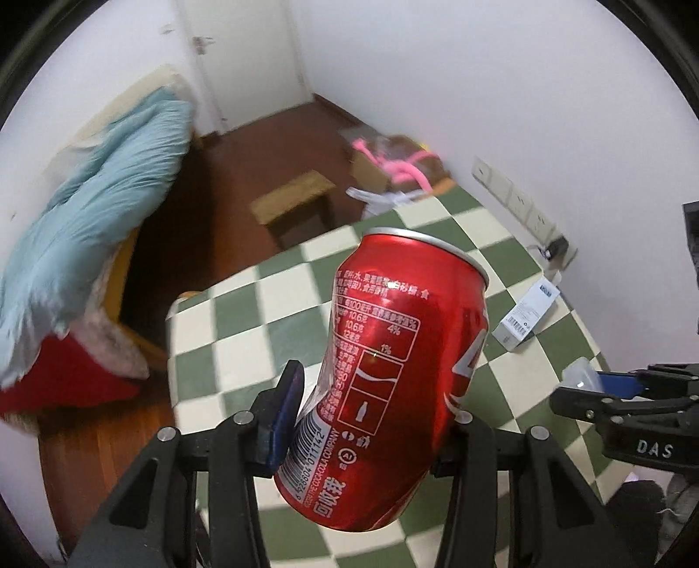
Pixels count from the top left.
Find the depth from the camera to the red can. 7.1 cm
